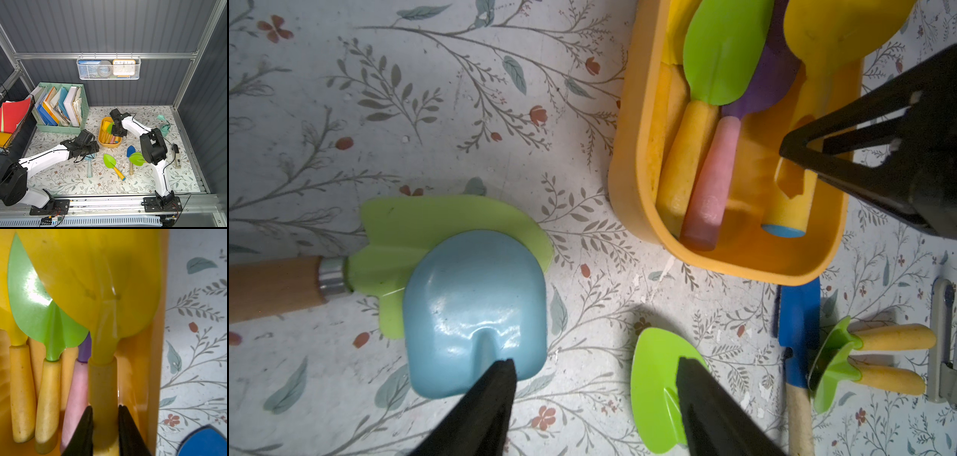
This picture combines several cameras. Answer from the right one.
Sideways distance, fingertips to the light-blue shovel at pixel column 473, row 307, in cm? 6.7 cm to the left
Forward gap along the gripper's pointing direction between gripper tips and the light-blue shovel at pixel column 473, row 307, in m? 0.047 m
